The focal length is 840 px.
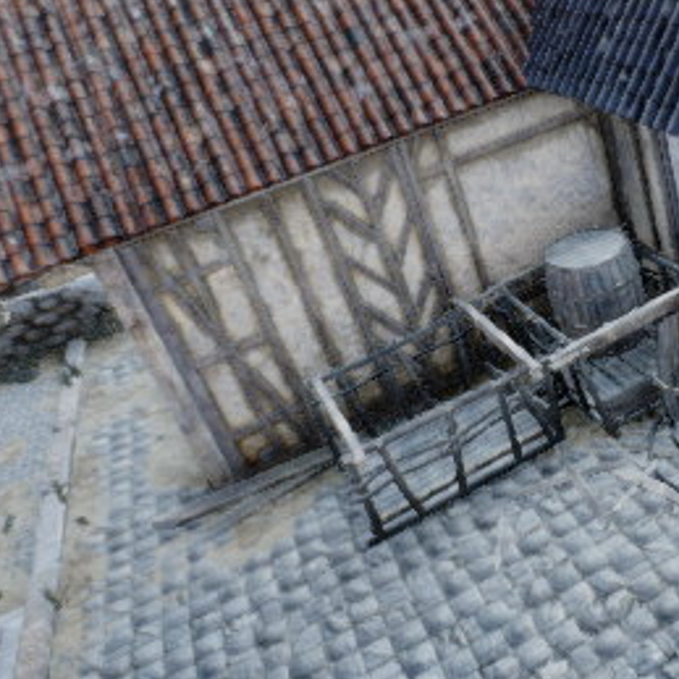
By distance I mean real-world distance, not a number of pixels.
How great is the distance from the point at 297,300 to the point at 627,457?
3.60m

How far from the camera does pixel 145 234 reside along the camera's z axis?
813 cm

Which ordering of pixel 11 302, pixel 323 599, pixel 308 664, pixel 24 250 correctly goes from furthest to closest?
1. pixel 11 302
2. pixel 24 250
3. pixel 323 599
4. pixel 308 664

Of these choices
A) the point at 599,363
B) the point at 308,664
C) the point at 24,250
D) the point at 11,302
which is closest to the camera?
the point at 308,664

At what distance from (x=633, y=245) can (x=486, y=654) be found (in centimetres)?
449

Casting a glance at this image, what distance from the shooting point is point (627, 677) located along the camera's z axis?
18.6ft

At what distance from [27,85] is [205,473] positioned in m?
4.12

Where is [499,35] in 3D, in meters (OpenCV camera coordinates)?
(1.66, -3.17, 8.33)

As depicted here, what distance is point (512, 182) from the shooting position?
866 cm

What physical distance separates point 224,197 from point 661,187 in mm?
4291

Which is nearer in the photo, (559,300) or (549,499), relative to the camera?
(549,499)

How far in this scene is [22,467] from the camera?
11628 mm

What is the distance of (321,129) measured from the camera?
8.11m

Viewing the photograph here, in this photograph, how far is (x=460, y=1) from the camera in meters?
8.50

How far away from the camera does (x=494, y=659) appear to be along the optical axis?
6.28 meters

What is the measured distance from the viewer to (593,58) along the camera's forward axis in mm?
6948

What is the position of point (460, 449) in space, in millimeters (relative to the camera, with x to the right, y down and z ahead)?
(1107, 953, 7453)

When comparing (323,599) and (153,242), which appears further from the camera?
(153,242)

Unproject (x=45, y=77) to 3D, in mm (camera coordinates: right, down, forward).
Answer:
(-2649, -2515, 8556)

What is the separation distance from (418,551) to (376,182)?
11.6 feet

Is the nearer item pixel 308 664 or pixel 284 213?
pixel 308 664

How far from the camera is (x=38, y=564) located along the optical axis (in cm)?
955

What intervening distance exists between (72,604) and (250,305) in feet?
10.5
